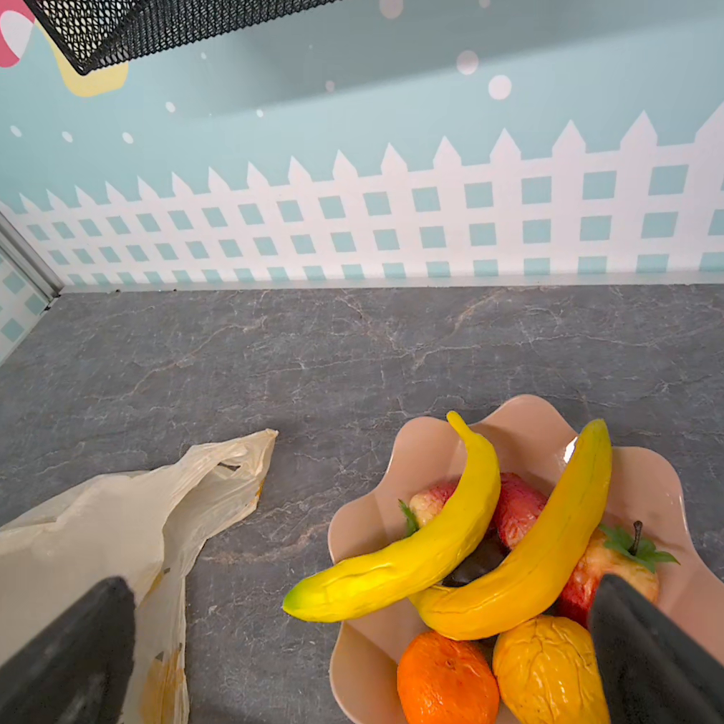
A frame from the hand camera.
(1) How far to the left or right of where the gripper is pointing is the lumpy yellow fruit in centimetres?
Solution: 10.3 to the right
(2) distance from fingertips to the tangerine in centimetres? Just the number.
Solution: 23.5
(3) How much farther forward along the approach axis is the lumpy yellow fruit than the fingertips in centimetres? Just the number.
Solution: 9.7
